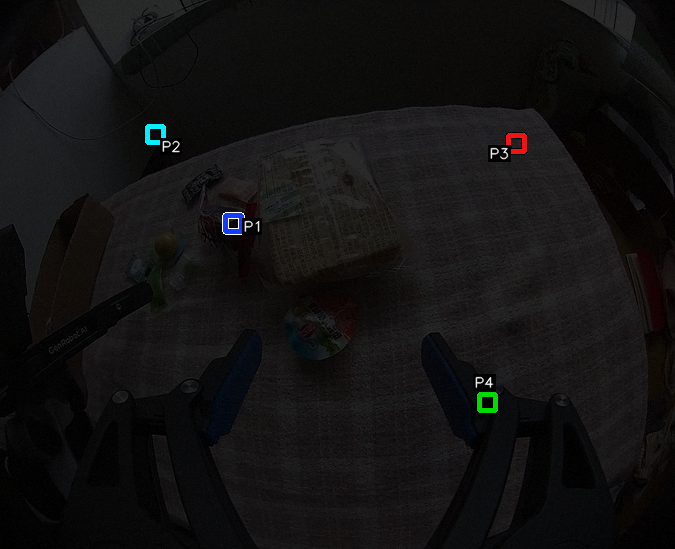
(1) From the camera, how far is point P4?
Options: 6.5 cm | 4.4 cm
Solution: 6.5 cm
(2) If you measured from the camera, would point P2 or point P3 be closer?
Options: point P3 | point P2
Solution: point P3
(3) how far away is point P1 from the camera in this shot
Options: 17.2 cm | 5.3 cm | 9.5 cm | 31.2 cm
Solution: 17.2 cm
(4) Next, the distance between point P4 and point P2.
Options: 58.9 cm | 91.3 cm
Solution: 91.3 cm
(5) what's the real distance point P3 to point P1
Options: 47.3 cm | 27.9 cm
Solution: 27.9 cm
